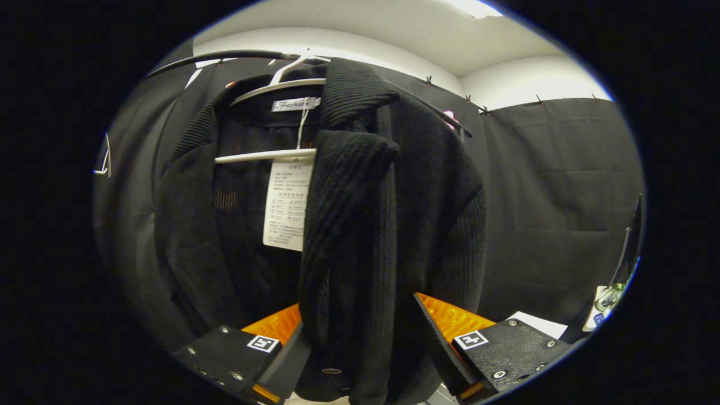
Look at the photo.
Depth reading at the white paper tag at pixel (288,206)?
(A) 16 cm
(B) 35 cm
(A)
Depth reading at pixel (511,170)?
(A) 47 cm
(B) 97 cm
(C) 202 cm
(B)
Depth reading at pixel (316,310)?
(A) 62 cm
(B) 8 cm
(C) 16 cm
(D) 32 cm
(B)
Depth reading at pixel (300,325)?
(A) 9 cm
(B) 2 cm
(C) 4 cm
(D) 17 cm
(A)
Depth reading at pixel (523,188)?
(A) 88 cm
(B) 172 cm
(A)
Depth reading at pixel (523,204)?
(A) 153 cm
(B) 465 cm
(C) 88 cm
(D) 267 cm
(C)
